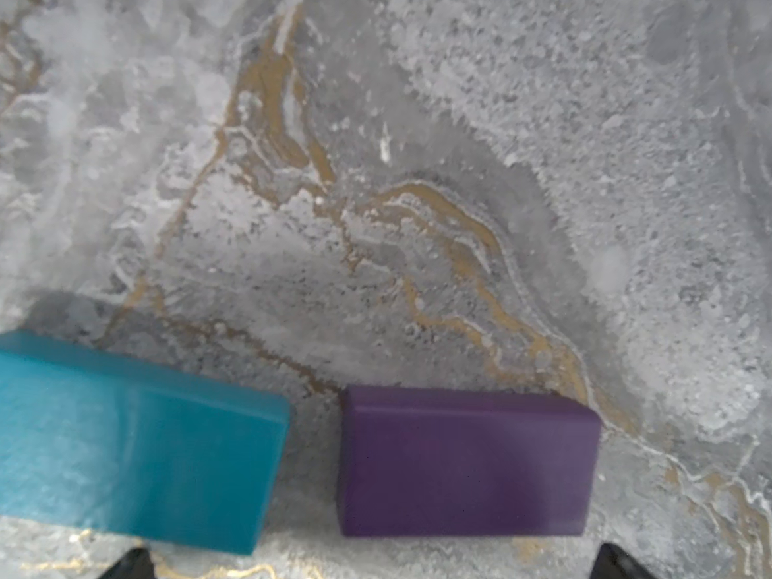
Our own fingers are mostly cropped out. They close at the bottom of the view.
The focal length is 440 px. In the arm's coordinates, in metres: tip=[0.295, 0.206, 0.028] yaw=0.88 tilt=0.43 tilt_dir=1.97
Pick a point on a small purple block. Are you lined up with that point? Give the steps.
Small purple block: pixel (465, 461)
Spot straight below the gripper: (377, 555)
Offset right in the picture ≈ 0.020 m
Offset up in the picture ≈ 0.019 m
Picture right, in the arm's axes = (cos(yaw), sin(yaw)) = (cos(0.88), sin(0.88)) = (0.637, 0.771)
Picture up, in the arm's axes = (-sin(yaw), cos(yaw)) = (-0.771, 0.637)
Move = offset right * picture right + offset up * picture up = 0.020 * (0.637, 0.771) + 0.019 * (-0.771, 0.637) = (-0.002, 0.028) m
New position = tip + move = (0.295, 0.206) + (-0.002, 0.028) = (0.293, 0.234) m
Distance to move = sqrt((-0.002)^2 + 0.028^2) = 0.028 m
Lined up (within 0.02 m)? 0.028 >= 0.02, so no
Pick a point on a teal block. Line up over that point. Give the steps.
Teal block: pixel (109, 440)
Spot straight below the gripper: (377, 555)
Offset right in the picture ≈ -0.053 m
Offset up in the picture ≈ 0.029 m
Picture right, in the arm's axes = (cos(yaw), sin(yaw)) = (cos(0.88), sin(0.88)) = (0.637, 0.771)
Picture up, in the arm's axes = (-sin(yaw), cos(yaw)) = (-0.771, 0.637)
Move = offset right * picture right + offset up * picture up = -0.053 * (0.637, 0.771) + 0.029 * (-0.771, 0.637) = (-0.056, -0.022) m
New position = tip + move = (0.295, 0.206) + (-0.056, -0.022) = (0.239, 0.184) m
Distance to move = sqrt((-0.056)^2 + (-0.022)^2) = 0.060 m
Lined up before moving (within 0.02 m)? 0.060 >= 0.02, so no
